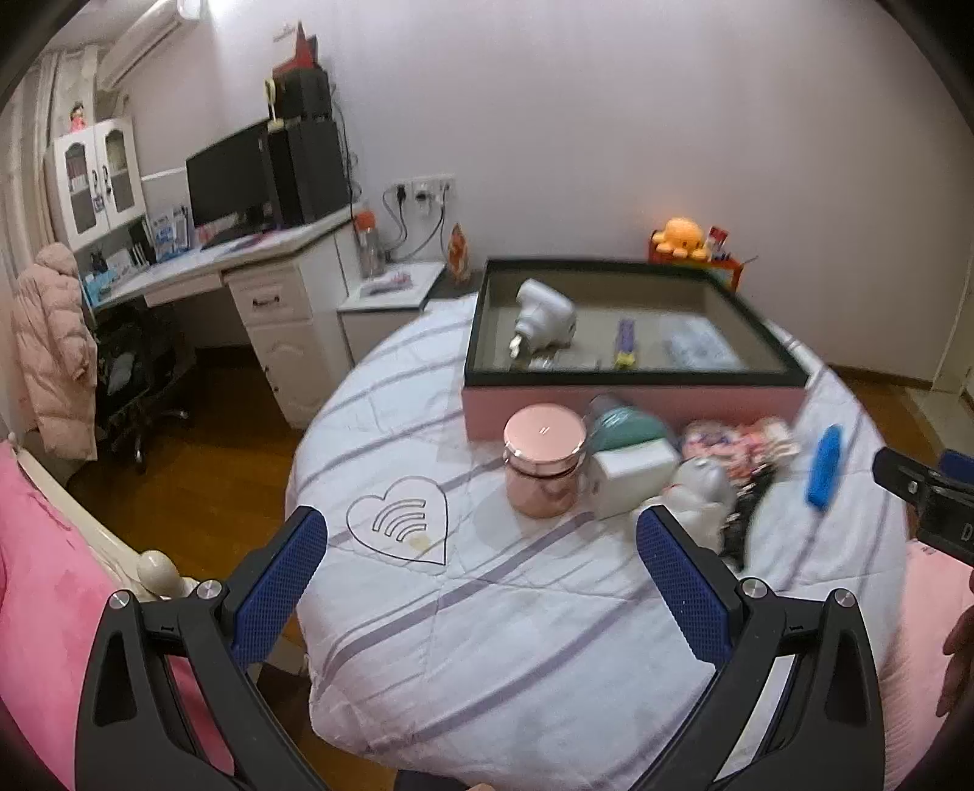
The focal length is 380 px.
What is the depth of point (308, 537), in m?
0.093
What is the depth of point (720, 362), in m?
0.265
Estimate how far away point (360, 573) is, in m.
0.189
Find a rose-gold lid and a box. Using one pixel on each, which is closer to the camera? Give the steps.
Rose-gold lid: at (542, 435), depth ≈ 20.0 cm
Box: at (708, 358), depth ≈ 27.1 cm
Comparison: 20.0 < 27.1
Answer: rose-gold lid
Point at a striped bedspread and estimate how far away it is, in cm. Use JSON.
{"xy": [481, 644], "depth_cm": 15.6}
